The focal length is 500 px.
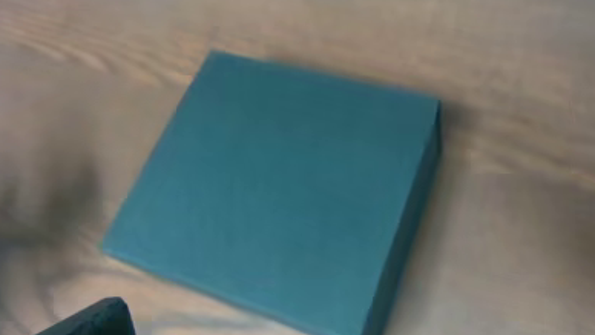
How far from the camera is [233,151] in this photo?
1.260 feet

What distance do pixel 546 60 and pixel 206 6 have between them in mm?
374

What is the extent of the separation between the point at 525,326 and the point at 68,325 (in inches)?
13.59

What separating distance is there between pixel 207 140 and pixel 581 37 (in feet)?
1.154

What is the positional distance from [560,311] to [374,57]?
28.3 cm

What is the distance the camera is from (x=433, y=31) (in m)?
0.481

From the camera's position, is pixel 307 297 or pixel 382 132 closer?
pixel 307 297

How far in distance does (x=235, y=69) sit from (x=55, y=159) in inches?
9.35

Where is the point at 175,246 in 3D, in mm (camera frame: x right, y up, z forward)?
(-83, -55, 364)

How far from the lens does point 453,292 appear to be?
0.375 meters

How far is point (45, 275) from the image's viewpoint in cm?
48.5

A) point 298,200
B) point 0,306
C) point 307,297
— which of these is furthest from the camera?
point 0,306

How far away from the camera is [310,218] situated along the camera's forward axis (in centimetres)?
34.4

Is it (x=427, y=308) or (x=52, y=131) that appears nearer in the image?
(x=427, y=308)

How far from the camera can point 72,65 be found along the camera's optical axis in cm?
59.4

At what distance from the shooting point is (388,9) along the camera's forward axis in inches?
20.02

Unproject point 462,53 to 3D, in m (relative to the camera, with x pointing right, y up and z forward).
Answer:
(0.160, 0.111, 0.462)

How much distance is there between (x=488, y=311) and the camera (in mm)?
362

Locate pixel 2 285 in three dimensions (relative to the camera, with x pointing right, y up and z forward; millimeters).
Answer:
(-264, -106, 494)

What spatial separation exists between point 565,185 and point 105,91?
470mm

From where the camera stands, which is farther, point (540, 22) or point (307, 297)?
point (540, 22)

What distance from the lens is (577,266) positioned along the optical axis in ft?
1.163

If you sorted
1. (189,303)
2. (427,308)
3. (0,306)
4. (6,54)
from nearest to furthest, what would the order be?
(427,308)
(189,303)
(0,306)
(6,54)
